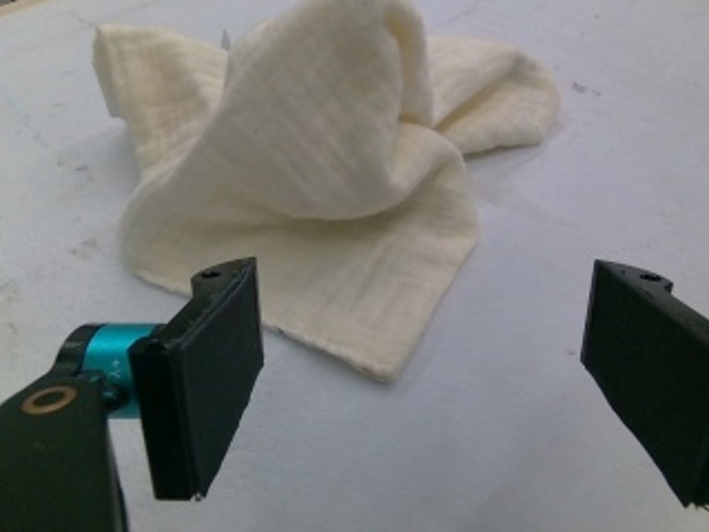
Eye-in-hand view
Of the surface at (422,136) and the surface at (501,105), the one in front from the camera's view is the surface at (422,136).
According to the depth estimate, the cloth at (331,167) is 15.5 cm from the camera.
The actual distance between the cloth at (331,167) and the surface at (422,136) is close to 3.7 cm.
